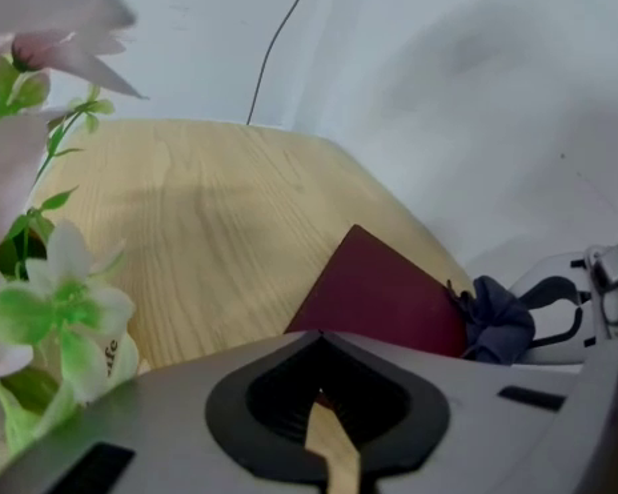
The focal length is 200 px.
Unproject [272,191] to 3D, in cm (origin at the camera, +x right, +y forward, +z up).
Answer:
(-5.2, 27.4, 7.8)

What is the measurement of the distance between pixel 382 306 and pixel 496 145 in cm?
36.5

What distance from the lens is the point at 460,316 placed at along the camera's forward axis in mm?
175

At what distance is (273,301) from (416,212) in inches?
15.23

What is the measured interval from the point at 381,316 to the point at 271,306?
0.294 feet

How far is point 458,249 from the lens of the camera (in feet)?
1.158

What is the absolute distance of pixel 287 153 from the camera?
373mm

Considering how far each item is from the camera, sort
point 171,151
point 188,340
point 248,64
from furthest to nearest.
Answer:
point 248,64
point 171,151
point 188,340

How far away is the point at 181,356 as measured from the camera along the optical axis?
0.116 metres

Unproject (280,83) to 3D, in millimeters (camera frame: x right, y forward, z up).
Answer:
(-88, 475, 473)

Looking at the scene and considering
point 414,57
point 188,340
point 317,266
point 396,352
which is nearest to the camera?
point 396,352

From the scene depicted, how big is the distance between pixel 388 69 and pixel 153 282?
59.6 centimetres

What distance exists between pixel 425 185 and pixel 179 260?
451mm

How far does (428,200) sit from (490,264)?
18.4 centimetres

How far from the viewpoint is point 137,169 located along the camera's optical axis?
0.657 feet

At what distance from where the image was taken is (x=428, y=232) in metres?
0.392

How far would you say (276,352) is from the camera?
0.283 feet

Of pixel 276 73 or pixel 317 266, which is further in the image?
pixel 276 73

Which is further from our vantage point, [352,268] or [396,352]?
[352,268]

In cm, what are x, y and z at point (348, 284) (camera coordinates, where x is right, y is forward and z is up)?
(3.0, 15.2, -2.9)

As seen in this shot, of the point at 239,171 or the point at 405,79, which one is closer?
the point at 239,171

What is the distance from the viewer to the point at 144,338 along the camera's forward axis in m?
0.111

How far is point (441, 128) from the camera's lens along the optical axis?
1.044 feet
